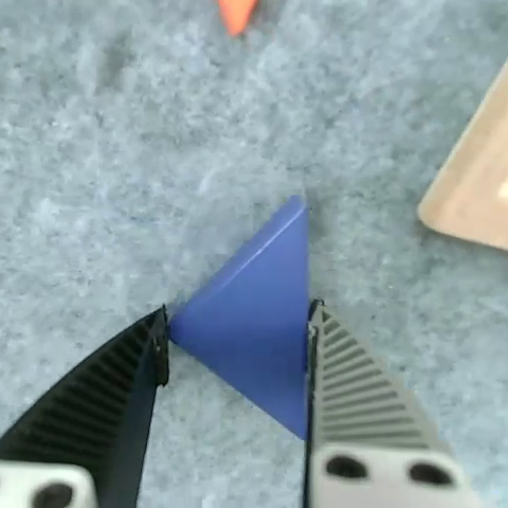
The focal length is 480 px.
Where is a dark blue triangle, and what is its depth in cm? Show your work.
Location: (259, 318)
Edges: (174, 314), (308, 318)
Size in the image = √((308 - 174)² + (318 - 314)²) = 134 px
Physical size ≈ 3.3 cm
Depth = focal length · physical size / size in the image = 480 · 3.3 / 134 = 11.8 cm
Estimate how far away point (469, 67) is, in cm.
9.8
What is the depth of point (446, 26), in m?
0.094
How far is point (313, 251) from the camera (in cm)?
11.7
